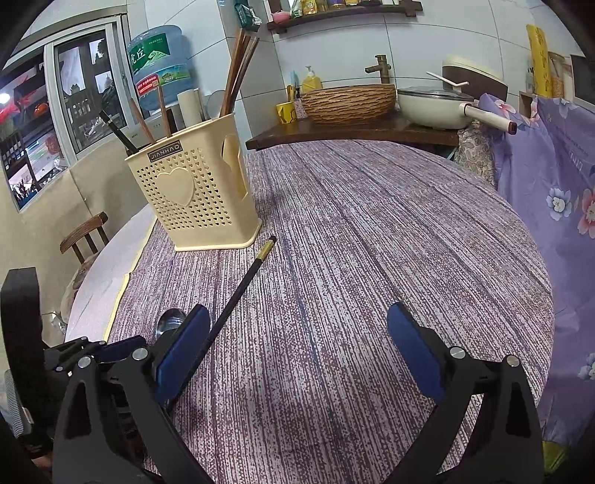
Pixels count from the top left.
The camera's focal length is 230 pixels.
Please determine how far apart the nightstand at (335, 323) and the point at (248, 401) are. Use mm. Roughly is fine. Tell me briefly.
I don't see a nightstand.
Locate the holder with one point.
(197, 197)
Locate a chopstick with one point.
(242, 287)
